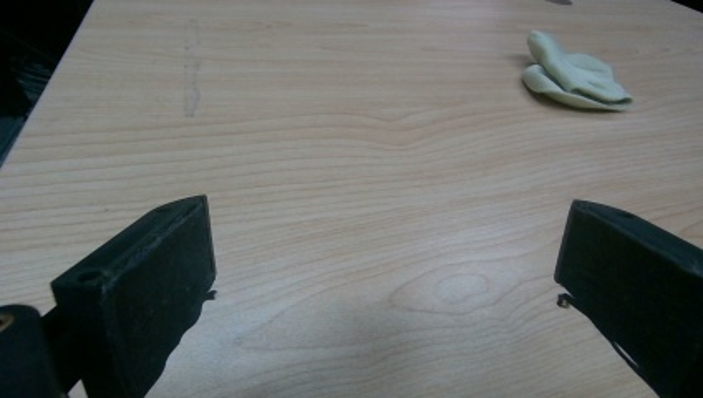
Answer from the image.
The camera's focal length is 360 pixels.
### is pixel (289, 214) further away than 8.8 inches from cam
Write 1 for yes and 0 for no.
0

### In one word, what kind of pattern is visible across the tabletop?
Woodgrain

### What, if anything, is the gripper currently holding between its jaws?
The gripper is not holding anything.

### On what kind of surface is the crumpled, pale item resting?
A light-coloured tabletop

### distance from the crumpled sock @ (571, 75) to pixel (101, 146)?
12.6 inches

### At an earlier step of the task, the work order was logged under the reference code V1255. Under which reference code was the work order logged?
Reference code V1255

